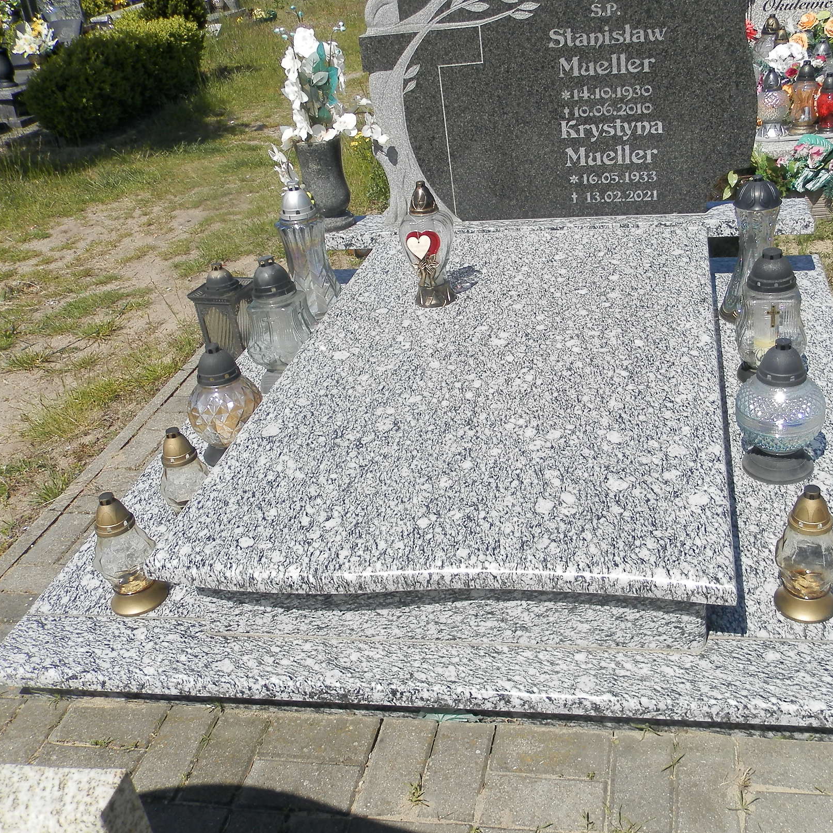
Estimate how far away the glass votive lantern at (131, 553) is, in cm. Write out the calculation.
Opposite edges: (103, 492), (143, 613)
True size: about 24.5 cm
Size in pixels = sqrt((143 - 103)^2 + (613 - 492)^2) = 127 px
Focal length: about 950 px
Distance from the camera = focal length * true size / size in pixels = 950 * 24.5 / 127 = 183.3 cm
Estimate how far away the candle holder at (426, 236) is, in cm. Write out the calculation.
Opposite edges: (423, 181), (427, 307)
True size: about 33.0 cm
Size in pixels = sqrt((427 - 423)^2 + (307 - 181)^2) = 126 px
Distance from the camera = focal length * true size / size in pixels = 950 * 33.0 / 126 = 248.8 cm
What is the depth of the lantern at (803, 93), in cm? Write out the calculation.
Opposite edges: (807, 60), (801, 134)
True size: about 31.6 cm
Size in pixels = sqrt((807 - 801)^2 + (134 - 60)^2) = 74 px
Distance from the camera = focal length * true size / size in pixels = 950 * 31.6 / 74 = 405.7 cm
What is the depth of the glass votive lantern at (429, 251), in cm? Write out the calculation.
Opposite edges: (423, 180), (425, 307)
True size: about 33.1 cm
Size in pixels = sqrt((425 - 423)^2 + (307 - 180)^2) = 127 px
Distance from the camera = focal length * true size / size in pixels = 950 * 33.1 / 127 = 247.6 cm
